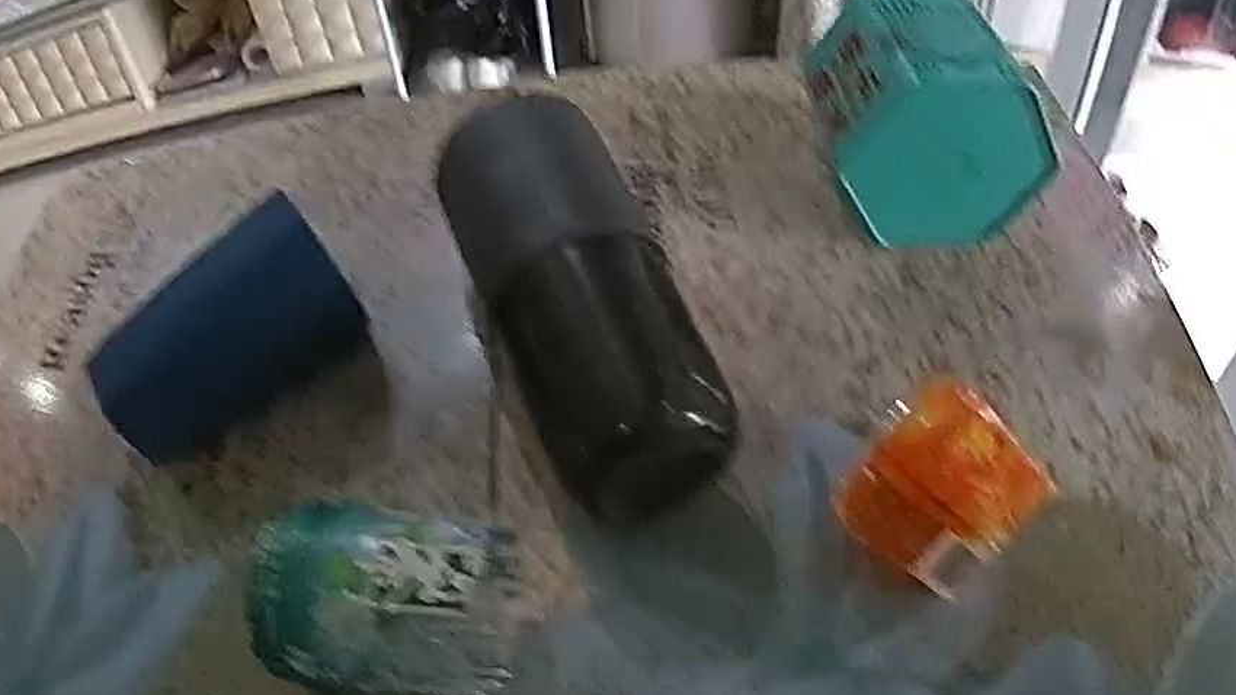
(1) Reading the scene right to left like a line of text, which comes first, the small orange cup at (942,486) or the dark blue cup at (233,351)?
Solution: The small orange cup.
(2) Measuring sideways from the teal hexagonal basket at (935,137), which edge of the frame, right or left, could a ruler reach only in the longest distance?
Solution: Left.
(3) Suppose the image were accidentally flipped horizontally. Would the dark blue cup at (233,351) then show up to the right or left of the small orange cup at (942,486)?
Solution: Right.
(4) Swinging the camera left or right would put the low cabinet at (92,79) farther from the centre of view. Which is it?
Solution: Right.
